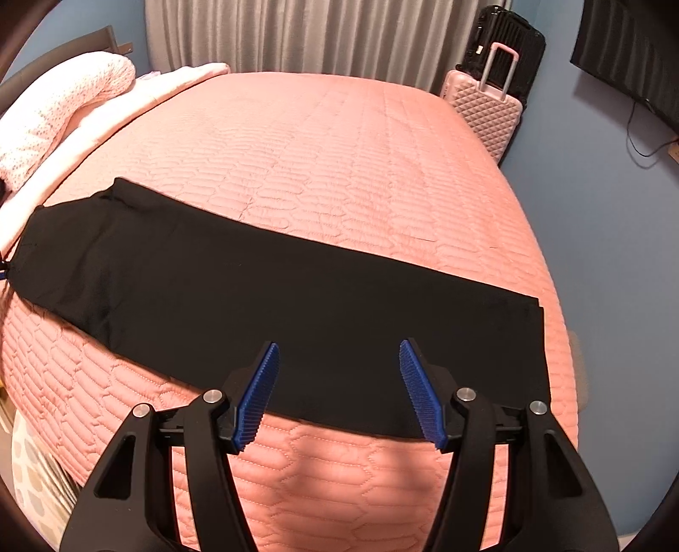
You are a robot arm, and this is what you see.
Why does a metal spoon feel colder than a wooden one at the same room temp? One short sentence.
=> Metal conducts heat away from your hand faster than wood does.
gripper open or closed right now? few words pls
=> open, jaws apart
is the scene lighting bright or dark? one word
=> Bright
nearer the camera? the pink bed at x=339, y=170 or the black pants at x=272, y=306
=> the black pants
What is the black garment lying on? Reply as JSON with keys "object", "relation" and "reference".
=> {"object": "black garment", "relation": "on", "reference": "quilted bedspread"}
